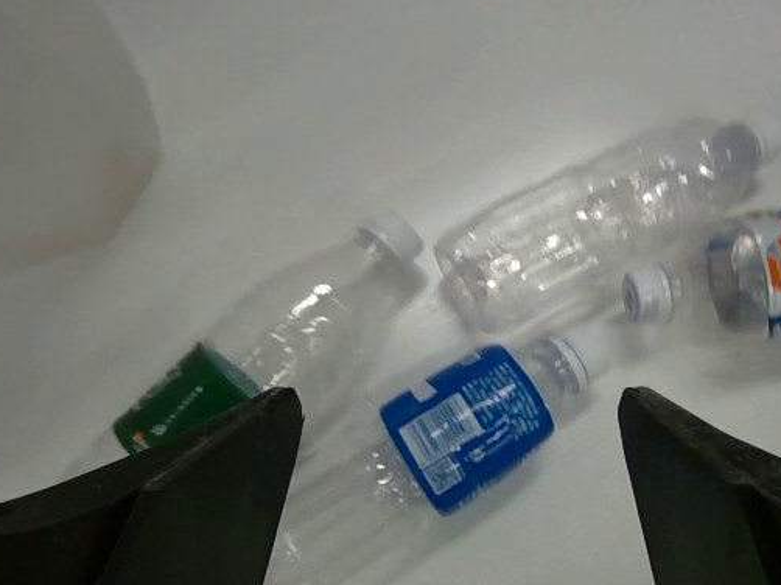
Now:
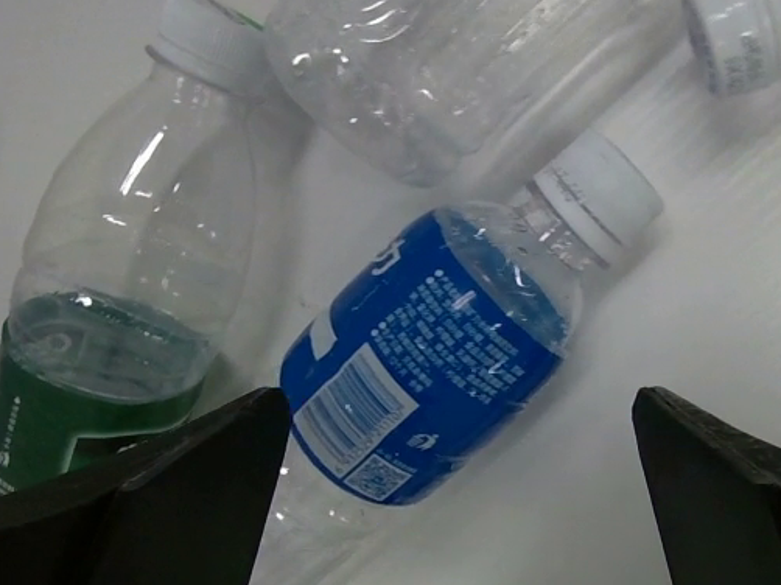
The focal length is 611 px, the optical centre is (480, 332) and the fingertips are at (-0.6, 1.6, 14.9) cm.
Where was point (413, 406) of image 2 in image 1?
[480, 431]
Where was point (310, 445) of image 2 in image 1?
[408, 445]
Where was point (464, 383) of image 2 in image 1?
[509, 423]
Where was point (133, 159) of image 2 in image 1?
[322, 275]
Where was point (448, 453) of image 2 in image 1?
[486, 470]
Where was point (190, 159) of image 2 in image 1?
[350, 284]
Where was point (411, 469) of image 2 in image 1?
[464, 474]
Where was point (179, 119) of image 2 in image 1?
[357, 263]
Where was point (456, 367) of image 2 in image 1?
[508, 413]
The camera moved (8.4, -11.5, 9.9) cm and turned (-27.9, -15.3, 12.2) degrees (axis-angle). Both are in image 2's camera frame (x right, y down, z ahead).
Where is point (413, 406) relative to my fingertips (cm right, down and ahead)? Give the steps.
In image 1: (480, 431)
Lens distortion: small
Without the rotation = (480, 431) rotated by (27.9, 15.3, -12.2) degrees = (642, 102)
Parallax in y = 102 - 406 = -304 px
Pixels from centre = 102 - 332 = -230 px
Depth = (focal length × move down - pixels from centre × move ahead) / parallax = (611 × (-11.5) - (-230) × 9.9) / (-304) = (-7026.5 - (-2277)) / (-304) = -4749.5 / (-304) = 15.6 cm
Right of the camera = (x - centre x) × depth / focal length = (413 - 480) × 15.6 / 611 = -1.7 cm
Down from the camera = (y - centre y) × depth / focal length = (406 - 332) × 15.6 / 611 = 1.9 cm
Offset = (right, down, depth) - fingertips = (-1.7, 1.9, 15.6) - (-0.6, 1.6, 14.9) = (-1.1, 0.3, 0.7) cm
Between the fingers? yes
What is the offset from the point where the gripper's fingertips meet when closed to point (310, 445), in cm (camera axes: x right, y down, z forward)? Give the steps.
In image 1: (408, 445)
Lens distortion: small
Without the rotation = (408, 445) rotated by (27.9, 15.3, -12.2) degrees = (568, 135)
Parallax in y = 135 - 445 = -310 px
Pixels from centre = 135 - 332 = -197 px
Depth = (focal length × move down - pixels from centre × move ahead) / parallax = (611 × (-11.5) - (-197) × 9.9) / (-310) = (-7026.5 - (-1950.3)) / (-310) = -5076.2 / (-310) = 16.4 cm
Right of the camera = (x - centre x) × depth / focal length = (310 - 480) × 16.4 / 611 = -4.6 cm
Down from the camera = (y - centre y) × depth / focal length = (445 - 332) × 16.4 / 611 = 3.0 cm
Offset = (right, down, depth) - fingertips = (-4.6, 3.0, 16.4) - (-0.6, 1.6, 14.9) = (-4.0, 1.4, 1.5) cm
Between the fingers? no
